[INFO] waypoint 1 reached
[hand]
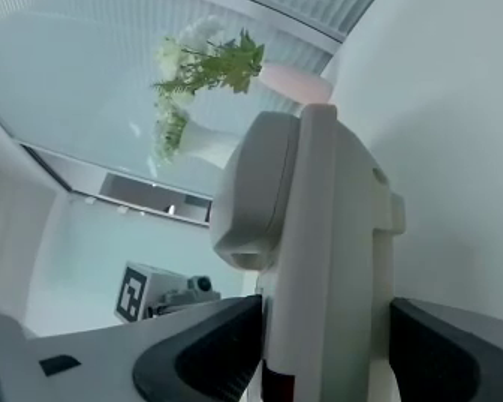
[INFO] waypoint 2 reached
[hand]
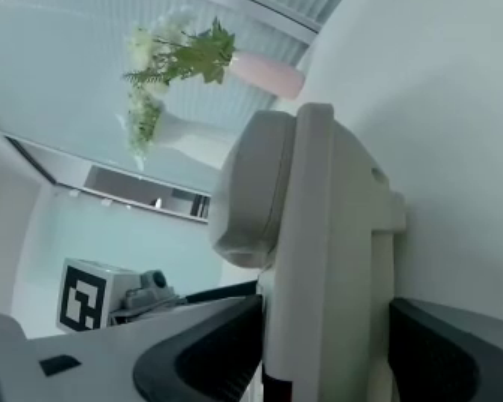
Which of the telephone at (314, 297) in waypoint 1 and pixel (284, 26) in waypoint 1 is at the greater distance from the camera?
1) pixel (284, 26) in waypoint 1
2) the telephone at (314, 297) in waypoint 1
1
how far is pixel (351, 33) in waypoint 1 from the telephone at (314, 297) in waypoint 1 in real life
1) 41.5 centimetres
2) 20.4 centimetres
1
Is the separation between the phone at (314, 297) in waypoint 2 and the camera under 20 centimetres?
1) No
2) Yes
2
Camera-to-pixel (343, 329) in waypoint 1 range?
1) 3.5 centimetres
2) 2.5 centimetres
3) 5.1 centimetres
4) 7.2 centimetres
4
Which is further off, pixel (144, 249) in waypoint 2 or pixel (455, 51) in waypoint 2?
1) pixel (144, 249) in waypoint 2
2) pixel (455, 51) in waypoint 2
1
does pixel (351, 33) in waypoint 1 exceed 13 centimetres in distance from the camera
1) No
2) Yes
2
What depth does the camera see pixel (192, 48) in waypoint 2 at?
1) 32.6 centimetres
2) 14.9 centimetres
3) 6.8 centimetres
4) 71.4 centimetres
1
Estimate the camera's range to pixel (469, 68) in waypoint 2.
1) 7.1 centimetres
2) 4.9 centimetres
1
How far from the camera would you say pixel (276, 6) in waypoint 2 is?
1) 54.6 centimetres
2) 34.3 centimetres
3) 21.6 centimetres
2
